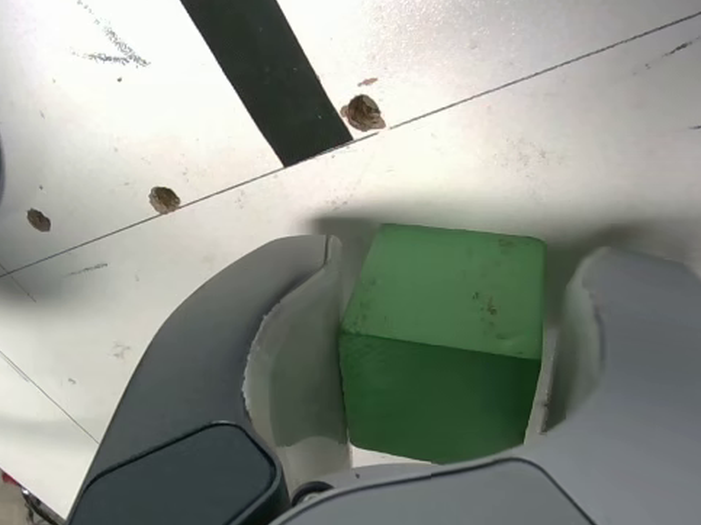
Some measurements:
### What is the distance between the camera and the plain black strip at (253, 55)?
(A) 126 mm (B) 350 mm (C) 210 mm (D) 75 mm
A

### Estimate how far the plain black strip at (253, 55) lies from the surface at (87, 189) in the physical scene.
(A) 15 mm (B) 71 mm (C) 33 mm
B

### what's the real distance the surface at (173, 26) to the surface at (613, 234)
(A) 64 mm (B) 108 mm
B

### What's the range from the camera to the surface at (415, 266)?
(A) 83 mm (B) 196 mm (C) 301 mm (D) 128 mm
D

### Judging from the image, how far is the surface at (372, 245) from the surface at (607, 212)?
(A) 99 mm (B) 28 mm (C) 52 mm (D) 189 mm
C

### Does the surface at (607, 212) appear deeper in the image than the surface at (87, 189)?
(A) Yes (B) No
B

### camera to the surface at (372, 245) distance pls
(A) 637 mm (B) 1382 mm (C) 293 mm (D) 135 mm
D

